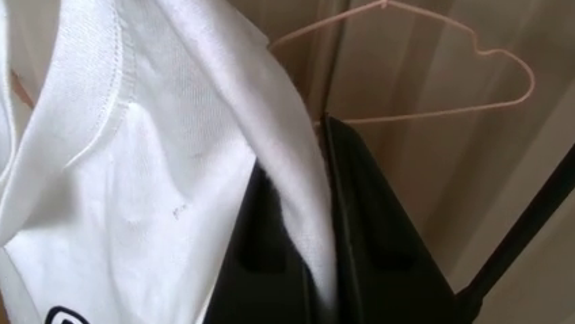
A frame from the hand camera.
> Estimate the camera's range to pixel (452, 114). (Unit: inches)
31.9 in
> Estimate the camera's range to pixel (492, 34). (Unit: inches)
27.0 in
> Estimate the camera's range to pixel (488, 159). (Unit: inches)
31.7 in
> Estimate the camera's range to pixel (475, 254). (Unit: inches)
37.1 in
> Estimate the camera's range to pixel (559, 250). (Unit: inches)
31.3 in
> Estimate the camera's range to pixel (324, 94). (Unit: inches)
38.9 in
